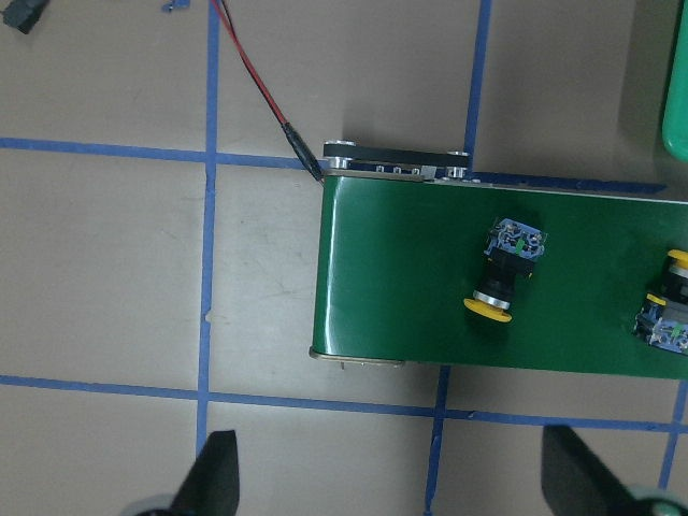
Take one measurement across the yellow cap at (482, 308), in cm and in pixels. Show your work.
True span ~ 3.8 cm
Endpoints: (463, 301), (510, 320)
Span in pixels = sqrt((510 - 463)**2 + (320 - 301)**2) = 51 px
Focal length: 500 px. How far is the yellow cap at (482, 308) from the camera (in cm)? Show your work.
Depth = focal length * true span / span in pixels = 500 * 3.8 / 51 = 37.3 cm
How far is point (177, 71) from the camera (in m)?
0.45
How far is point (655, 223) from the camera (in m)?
0.40
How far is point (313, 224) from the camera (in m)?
0.47
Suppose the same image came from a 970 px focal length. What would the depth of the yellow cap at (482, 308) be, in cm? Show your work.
Depth = focal length * true span / span in pixels = 970 * 3.8 / 51 = 72.3 cm
